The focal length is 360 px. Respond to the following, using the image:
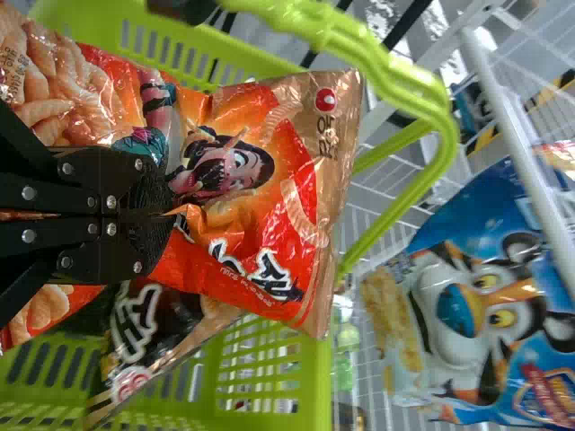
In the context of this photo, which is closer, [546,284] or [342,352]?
[546,284]

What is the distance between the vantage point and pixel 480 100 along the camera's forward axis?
2.252 metres

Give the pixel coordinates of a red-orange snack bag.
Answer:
(256,230)

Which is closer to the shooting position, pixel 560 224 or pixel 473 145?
pixel 560 224

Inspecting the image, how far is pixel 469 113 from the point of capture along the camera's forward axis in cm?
227.5

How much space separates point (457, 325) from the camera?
1.183ft

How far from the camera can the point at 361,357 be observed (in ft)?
2.242

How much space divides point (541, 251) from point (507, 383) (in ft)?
0.417

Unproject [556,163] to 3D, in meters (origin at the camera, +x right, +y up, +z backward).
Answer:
(0.268, 0.050, -0.355)

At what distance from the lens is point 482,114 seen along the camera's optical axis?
220.9 centimetres

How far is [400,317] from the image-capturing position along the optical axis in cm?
41.3

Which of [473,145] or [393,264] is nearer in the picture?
[393,264]

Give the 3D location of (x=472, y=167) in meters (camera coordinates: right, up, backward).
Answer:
(1.080, 0.276, -2.107)

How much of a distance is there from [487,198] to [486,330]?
0.447 ft

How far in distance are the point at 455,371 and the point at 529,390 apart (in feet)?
0.204

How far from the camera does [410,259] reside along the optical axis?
1.398 ft

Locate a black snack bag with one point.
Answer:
(143,332)

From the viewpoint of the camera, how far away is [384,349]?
42.6cm

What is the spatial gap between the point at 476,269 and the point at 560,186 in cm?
11.3

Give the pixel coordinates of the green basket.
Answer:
[311, 381]
